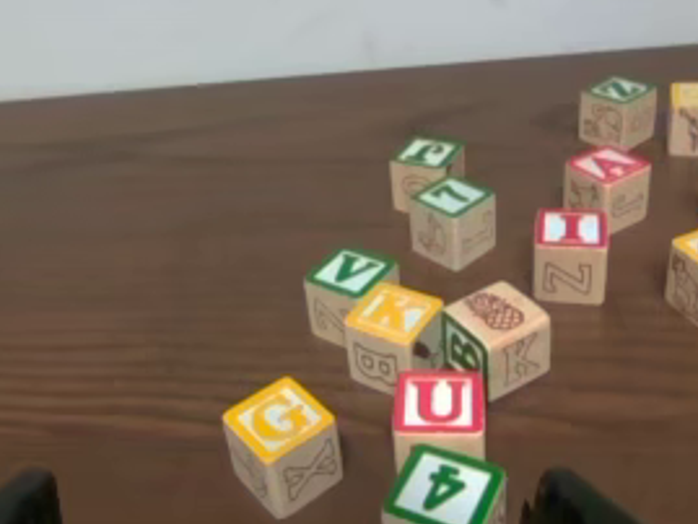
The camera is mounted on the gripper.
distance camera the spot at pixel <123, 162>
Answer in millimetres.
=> Approx. 534 mm
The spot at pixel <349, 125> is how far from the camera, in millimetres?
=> Approx. 541 mm
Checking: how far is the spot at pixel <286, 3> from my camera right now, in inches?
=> Approx. 23.2 in
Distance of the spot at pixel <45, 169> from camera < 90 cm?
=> Yes
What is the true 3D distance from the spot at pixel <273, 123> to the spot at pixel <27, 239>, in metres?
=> Approx. 0.178 m
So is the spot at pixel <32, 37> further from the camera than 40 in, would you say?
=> No
